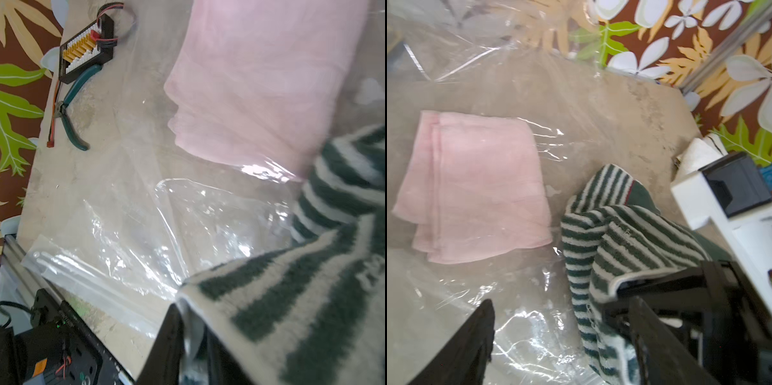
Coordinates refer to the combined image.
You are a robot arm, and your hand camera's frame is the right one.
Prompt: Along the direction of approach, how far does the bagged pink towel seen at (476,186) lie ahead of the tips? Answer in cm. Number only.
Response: 20.7

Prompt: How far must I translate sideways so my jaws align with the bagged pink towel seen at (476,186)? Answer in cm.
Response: 12.4 to the left

